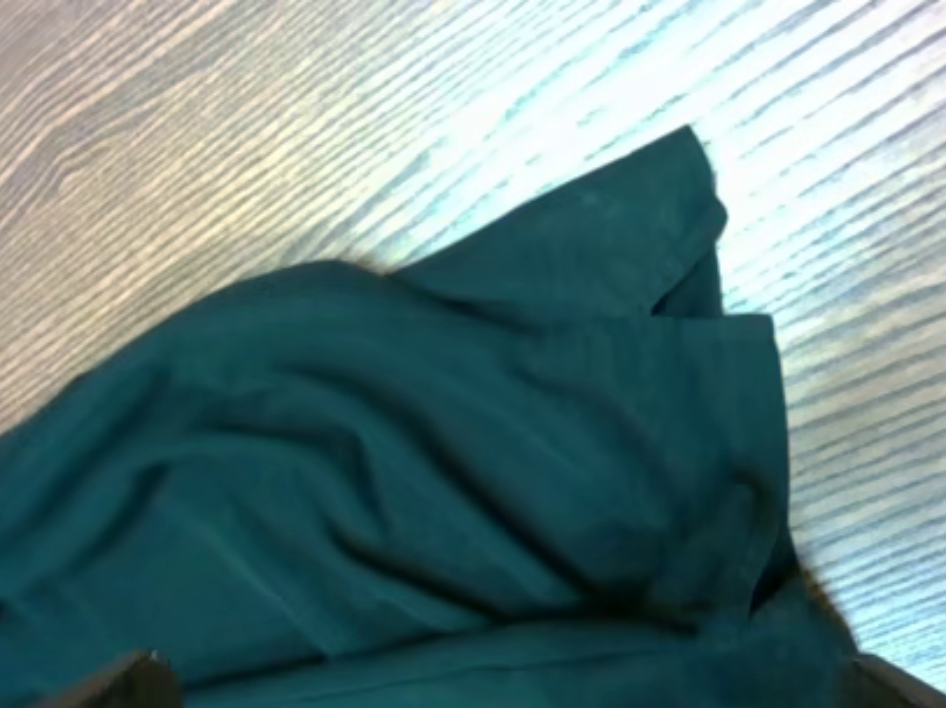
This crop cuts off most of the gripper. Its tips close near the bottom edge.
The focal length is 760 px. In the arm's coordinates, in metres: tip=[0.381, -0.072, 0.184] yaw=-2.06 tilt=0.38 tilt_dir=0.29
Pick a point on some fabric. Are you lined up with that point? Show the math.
Fabric: at (399, 492)
Spot straight below the gripper: (641, 431)
Error right in the picture ≈ -0.095 m
Error up in the picture ≈ -0.030 m
Picture right, in the arm's axes = (cos(yaw), sin(yaw)) = (cos(-2.06), sin(-2.06)) = (-0.470, -0.883)
Picture up, in the arm's axes = (-sin(yaw), cos(yaw)) = (0.883, -0.470)
Move = error right × picture right + error up × picture up = -0.095 × (-0.470, -0.883) + (-0.030) × (0.883, -0.470) = (0.018, 0.098) m
Goal = tip + move = (0.381, -0.072) + (0.018, 0.098) = (0.399, 0.026) m
Distance to move = √(0.018² + 0.098²) = 0.100 m
Lined up (within 0.02 m)? 0.100 ≥ 0.02, so no
